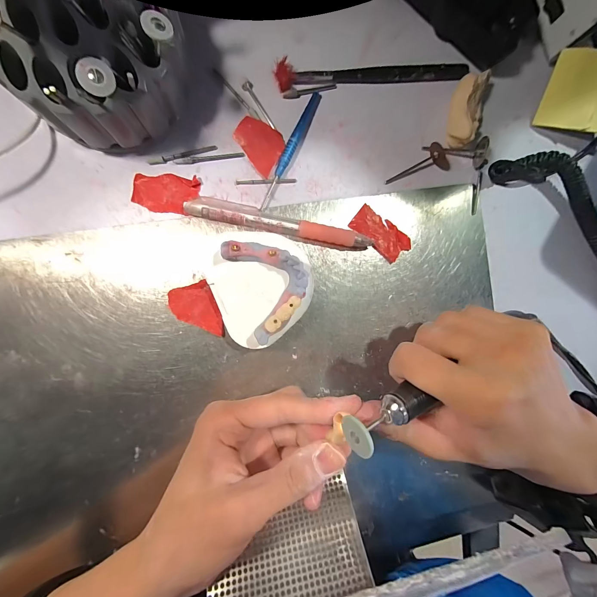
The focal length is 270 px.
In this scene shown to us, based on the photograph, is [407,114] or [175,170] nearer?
[175,170]

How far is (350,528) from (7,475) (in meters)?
0.23

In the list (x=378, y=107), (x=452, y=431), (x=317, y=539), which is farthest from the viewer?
(x=378, y=107)

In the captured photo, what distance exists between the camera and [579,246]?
0.25 m

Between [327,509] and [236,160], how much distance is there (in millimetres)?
252

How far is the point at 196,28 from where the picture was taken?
191 millimetres

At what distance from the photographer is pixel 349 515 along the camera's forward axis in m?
0.18

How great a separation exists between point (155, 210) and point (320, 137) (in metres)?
0.13

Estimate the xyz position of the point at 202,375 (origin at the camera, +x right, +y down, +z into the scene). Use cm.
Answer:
(-6.9, 5.5, 19.6)

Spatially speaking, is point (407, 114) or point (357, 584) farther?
point (407, 114)

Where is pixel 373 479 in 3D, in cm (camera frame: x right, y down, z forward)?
(5.9, 14.2, 21.5)

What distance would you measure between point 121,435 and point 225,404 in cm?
9.3

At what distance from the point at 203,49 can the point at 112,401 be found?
0.25 meters

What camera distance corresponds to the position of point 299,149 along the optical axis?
0.20m

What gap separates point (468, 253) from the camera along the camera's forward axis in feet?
0.73

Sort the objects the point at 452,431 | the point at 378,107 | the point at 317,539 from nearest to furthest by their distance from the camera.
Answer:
the point at 452,431 < the point at 317,539 < the point at 378,107

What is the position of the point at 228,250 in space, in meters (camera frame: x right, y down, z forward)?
(-0.044, -0.030, 0.173)

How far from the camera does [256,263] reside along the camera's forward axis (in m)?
0.19

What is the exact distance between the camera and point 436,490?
0.730 ft

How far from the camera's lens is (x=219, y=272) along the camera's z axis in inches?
7.25

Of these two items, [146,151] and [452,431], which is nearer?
[452,431]

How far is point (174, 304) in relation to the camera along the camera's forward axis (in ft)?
0.63

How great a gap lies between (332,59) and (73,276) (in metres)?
0.24
